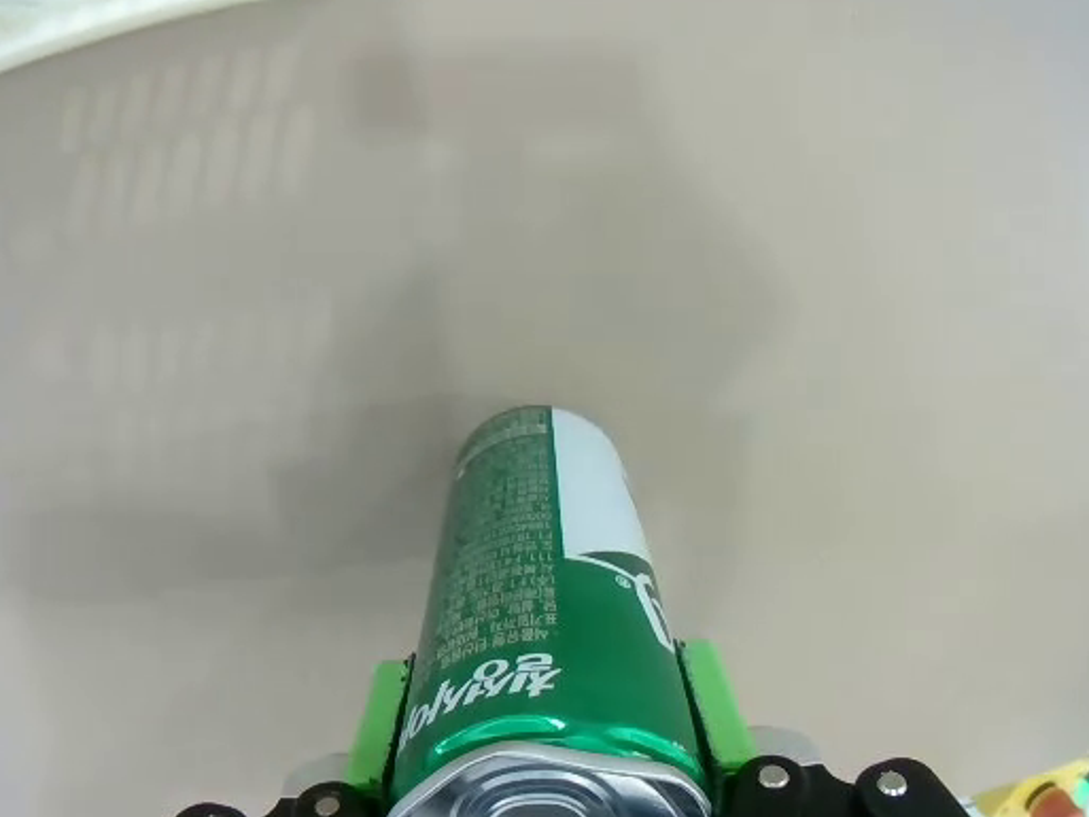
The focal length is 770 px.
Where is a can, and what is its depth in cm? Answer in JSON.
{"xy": [550, 815], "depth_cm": 10.8}
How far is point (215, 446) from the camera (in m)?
0.231
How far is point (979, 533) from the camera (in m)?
0.256
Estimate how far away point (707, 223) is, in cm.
21.0
